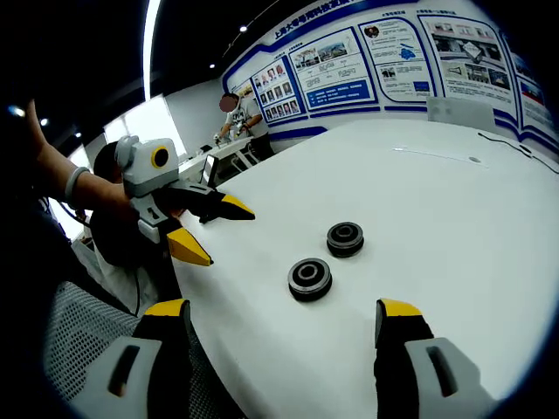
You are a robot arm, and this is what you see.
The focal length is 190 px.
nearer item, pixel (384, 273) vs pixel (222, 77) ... pixel (384, 273)
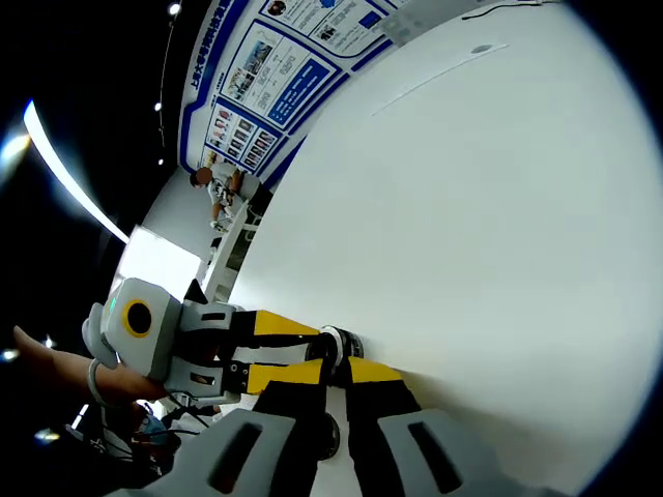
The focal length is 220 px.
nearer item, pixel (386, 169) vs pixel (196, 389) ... pixel (196, 389)
